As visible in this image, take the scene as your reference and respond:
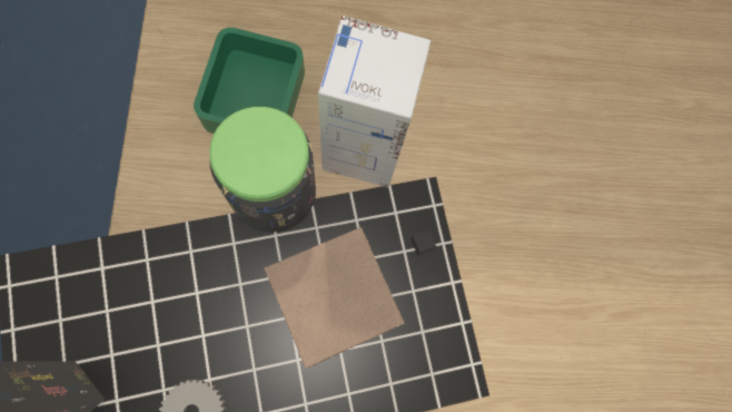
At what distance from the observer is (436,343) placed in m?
0.581

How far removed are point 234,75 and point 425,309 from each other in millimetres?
324

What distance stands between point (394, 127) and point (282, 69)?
229 millimetres

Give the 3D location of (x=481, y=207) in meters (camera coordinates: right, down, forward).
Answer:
(0.125, 0.002, 0.622)

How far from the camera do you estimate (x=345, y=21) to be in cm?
46.1

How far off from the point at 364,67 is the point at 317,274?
0.187 m

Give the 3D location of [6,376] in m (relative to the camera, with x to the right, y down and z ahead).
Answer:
(-0.255, 0.121, 0.425)

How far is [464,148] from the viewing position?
2.094 feet

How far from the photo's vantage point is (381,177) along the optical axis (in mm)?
595

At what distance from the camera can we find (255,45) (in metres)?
0.629

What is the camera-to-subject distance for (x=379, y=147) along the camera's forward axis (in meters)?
0.517

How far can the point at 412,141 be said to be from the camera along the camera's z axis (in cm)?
63.7

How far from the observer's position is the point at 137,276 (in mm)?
583

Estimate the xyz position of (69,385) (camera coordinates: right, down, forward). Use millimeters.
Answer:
(-251, 153, 506)

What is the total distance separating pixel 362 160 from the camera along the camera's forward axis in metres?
0.562
